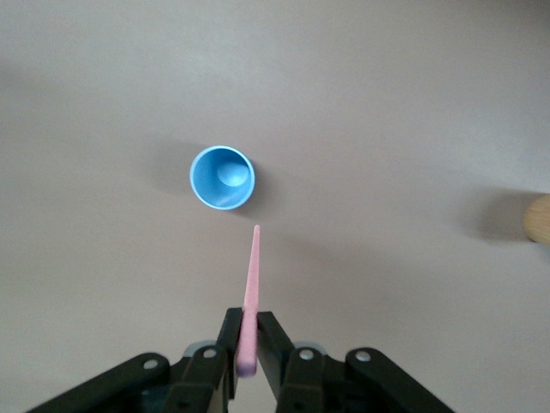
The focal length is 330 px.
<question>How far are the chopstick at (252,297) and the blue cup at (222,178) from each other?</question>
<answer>Approximately 36.0 centimeters.</answer>
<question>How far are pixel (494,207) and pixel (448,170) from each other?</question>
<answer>Approximately 10.0 centimeters.</answer>
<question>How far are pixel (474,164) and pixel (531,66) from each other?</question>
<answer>Approximately 15.7 centimeters.</answer>
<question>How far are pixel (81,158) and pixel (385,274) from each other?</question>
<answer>Approximately 51.7 centimeters.</answer>
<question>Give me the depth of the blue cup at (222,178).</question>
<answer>Roughly 51.3 centimeters.</answer>
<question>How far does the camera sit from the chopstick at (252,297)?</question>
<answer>It's 17.3 centimeters away.</answer>
